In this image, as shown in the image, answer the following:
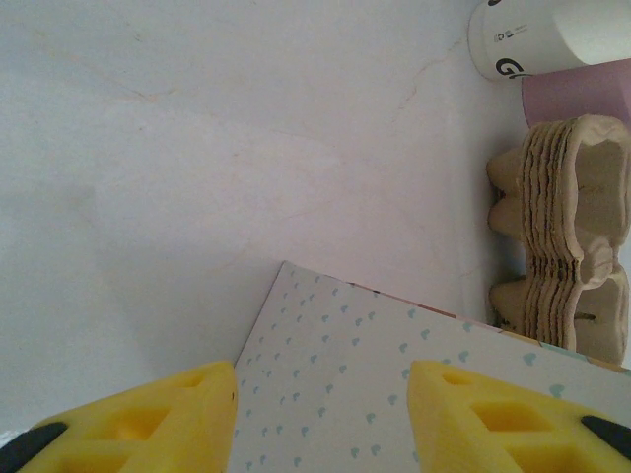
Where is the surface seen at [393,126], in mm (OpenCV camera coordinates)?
(52, -74, 261)

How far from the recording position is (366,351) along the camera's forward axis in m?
0.137

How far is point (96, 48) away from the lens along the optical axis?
0.164 m

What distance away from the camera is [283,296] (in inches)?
8.00

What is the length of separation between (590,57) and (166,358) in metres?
0.314

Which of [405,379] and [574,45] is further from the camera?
[574,45]

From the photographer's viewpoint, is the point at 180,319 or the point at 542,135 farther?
the point at 542,135

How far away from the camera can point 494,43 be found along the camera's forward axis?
0.281m

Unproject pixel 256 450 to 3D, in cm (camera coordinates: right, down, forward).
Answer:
(-2.4, 8.7, 15.5)

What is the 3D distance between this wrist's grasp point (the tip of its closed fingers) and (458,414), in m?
0.037

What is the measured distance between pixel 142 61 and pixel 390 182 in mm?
163

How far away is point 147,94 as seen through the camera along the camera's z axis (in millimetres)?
176

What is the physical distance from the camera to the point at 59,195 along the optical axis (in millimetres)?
160

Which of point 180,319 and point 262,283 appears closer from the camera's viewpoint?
point 180,319

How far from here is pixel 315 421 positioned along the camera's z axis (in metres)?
0.139

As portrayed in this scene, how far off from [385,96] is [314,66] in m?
0.057

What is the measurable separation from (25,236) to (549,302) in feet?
1.051

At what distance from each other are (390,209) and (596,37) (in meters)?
0.161

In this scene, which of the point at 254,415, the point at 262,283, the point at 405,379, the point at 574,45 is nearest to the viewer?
the point at 405,379

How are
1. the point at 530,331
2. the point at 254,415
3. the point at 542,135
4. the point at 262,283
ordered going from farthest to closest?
the point at 530,331 > the point at 542,135 > the point at 262,283 > the point at 254,415

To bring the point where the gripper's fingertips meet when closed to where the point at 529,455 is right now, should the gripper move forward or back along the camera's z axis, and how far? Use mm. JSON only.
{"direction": "back", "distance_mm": 36}

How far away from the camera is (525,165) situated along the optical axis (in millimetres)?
275

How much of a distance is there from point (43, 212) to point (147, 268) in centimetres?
4.8

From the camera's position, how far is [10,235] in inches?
6.00

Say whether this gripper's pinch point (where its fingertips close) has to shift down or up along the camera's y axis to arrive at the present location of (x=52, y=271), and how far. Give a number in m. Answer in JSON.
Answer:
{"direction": "up", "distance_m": 0.020}

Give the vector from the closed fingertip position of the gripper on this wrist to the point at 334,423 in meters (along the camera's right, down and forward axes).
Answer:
(0.005, 0.029, 0.039)

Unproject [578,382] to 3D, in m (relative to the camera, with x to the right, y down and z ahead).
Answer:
(0.060, 0.034, 0.088)
